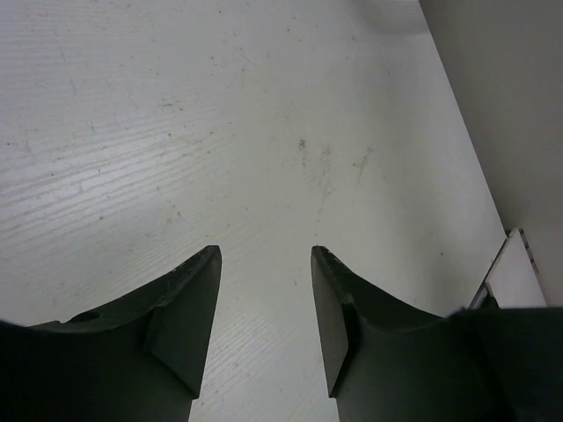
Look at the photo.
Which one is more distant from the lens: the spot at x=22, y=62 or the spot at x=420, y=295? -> spot at x=420, y=295
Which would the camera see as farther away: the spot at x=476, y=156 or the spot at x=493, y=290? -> spot at x=476, y=156
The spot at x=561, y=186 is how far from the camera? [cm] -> 53.6
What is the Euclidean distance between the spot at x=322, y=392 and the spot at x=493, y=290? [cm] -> 35.6
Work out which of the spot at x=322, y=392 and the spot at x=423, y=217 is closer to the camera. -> spot at x=322, y=392
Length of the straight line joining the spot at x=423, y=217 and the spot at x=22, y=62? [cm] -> 39.1
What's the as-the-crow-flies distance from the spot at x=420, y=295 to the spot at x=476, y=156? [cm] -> 31.4
